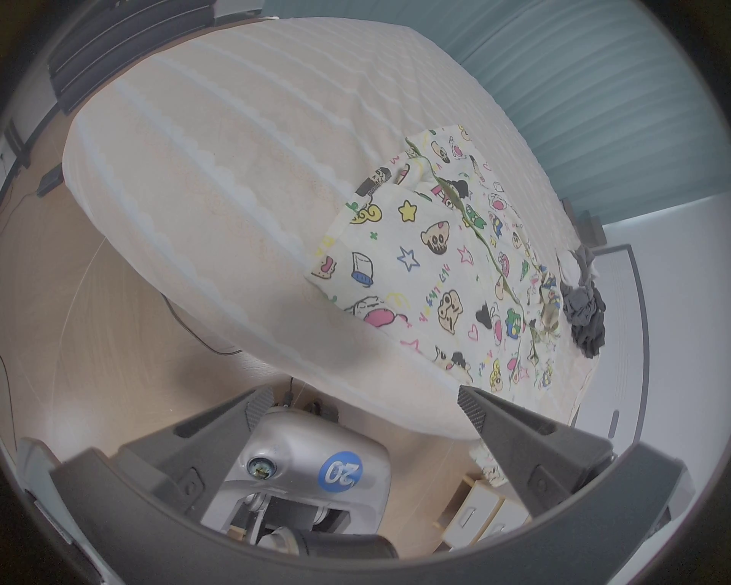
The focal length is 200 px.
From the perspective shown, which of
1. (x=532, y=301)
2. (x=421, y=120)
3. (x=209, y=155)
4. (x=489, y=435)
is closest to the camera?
(x=489, y=435)

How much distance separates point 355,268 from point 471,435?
327 millimetres

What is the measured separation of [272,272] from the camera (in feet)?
0.49

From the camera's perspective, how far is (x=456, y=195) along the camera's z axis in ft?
0.84

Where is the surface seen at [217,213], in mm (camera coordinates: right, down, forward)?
(-122, -65, 133)

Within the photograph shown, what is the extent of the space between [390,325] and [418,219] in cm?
12.0

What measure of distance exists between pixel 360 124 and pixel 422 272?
0.21 m

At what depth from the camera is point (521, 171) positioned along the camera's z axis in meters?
0.51

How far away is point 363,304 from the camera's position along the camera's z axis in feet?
0.59

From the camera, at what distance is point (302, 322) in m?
0.16

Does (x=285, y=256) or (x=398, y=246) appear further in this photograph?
(x=398, y=246)

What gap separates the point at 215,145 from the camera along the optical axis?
0.13m

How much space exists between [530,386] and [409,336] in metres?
0.36

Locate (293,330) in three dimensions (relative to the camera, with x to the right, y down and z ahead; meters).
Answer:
(-0.059, 0.032, 0.156)

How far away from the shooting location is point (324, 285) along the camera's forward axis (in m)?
0.17

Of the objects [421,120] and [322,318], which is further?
[421,120]

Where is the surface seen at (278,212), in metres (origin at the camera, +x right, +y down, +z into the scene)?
(-0.074, -0.069, 0.155)

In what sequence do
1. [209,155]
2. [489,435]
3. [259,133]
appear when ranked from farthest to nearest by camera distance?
[259,133]
[209,155]
[489,435]

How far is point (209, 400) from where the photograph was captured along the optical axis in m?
0.48

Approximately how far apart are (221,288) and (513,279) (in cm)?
44.4

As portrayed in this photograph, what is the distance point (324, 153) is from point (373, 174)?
5.8 cm

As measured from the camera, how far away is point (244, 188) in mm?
143

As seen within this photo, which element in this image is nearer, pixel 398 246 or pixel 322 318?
pixel 322 318
